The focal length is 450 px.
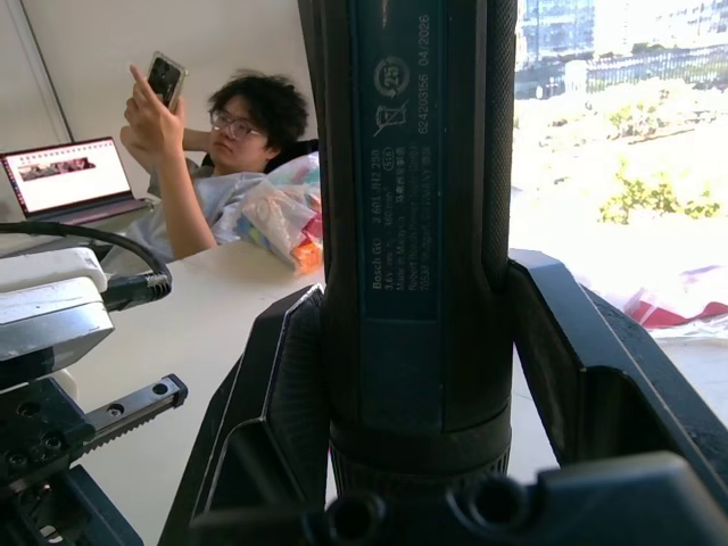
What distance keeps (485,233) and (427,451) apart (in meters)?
0.040

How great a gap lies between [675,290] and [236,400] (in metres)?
0.367

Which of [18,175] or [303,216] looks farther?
[18,175]

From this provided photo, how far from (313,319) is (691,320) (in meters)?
0.326

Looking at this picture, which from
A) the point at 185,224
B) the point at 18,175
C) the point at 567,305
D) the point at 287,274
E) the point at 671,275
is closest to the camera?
the point at 567,305

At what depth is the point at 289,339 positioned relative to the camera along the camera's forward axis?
0.074 metres

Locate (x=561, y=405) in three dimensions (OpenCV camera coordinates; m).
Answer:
(0.028, 0.019, 0.063)

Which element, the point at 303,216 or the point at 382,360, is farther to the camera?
the point at 303,216

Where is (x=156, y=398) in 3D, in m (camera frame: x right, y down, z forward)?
(-0.082, 0.051, 0.175)

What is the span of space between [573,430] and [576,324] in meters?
0.015

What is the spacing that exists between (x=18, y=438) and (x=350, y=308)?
5.09 inches

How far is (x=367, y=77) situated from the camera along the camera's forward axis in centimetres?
6.6

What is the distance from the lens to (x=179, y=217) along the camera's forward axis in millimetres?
832

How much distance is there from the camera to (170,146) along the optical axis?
838 mm

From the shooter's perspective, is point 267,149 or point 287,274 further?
point 267,149

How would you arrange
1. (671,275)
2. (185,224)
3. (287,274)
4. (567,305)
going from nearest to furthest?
(567,305) → (671,275) → (287,274) → (185,224)

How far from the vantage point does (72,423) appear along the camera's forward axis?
5.74 inches

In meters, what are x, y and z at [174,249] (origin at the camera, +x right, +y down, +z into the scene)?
(-0.353, -0.036, 0.829)

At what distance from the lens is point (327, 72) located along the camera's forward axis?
69 millimetres

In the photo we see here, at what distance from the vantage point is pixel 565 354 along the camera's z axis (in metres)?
0.060

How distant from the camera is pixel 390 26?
0.065 meters

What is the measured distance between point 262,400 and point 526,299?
0.142 feet

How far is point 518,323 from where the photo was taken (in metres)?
0.076
